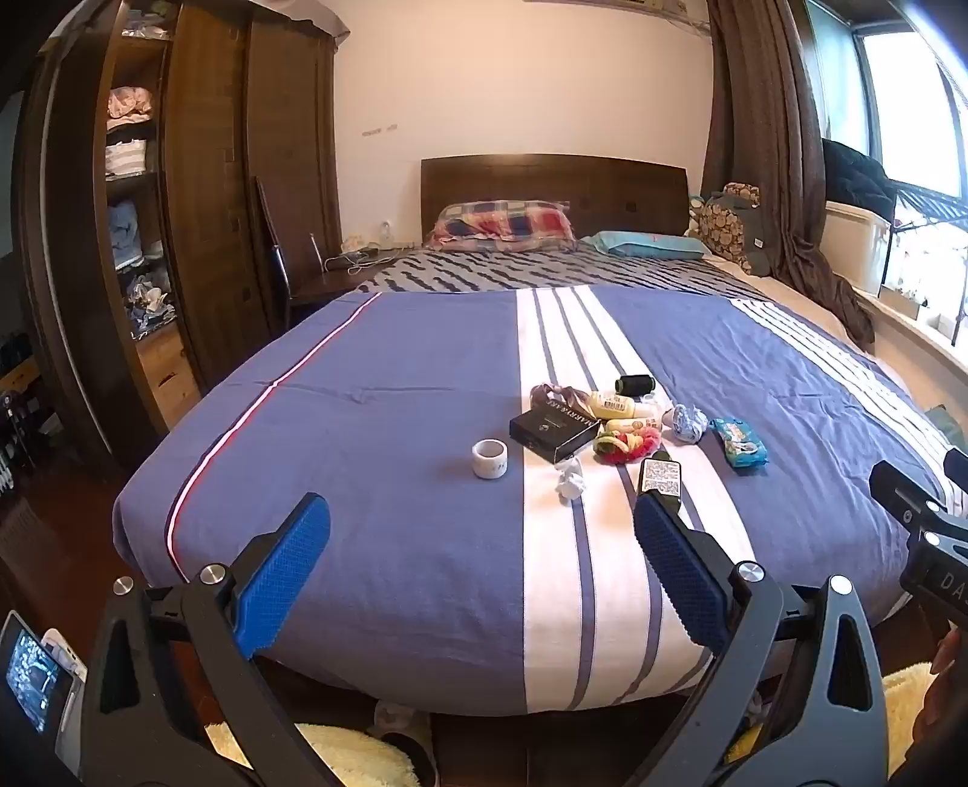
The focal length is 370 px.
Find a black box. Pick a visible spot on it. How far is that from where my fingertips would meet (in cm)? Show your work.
Where the fingertips would meet: pixel (484, 487), depth ≈ 13.1 cm
Black box: pixel (552, 430), depth ≈ 38.8 cm
Forward = object depth - fingertip depth = 38.8 - 13.1 = 25.7 cm
Right of the fingertips ≈ 7.1 cm
Down from the fingertips ≈ 0.7 cm
Total distance = √(forward² + right² + down²) = √(25.7² + 7.1² + 0.7²) = 26.7 cm
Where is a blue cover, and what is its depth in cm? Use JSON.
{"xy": [452, 591], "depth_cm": 25.1}
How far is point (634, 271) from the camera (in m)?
1.221
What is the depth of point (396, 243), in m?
2.022
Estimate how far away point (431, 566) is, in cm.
26.8
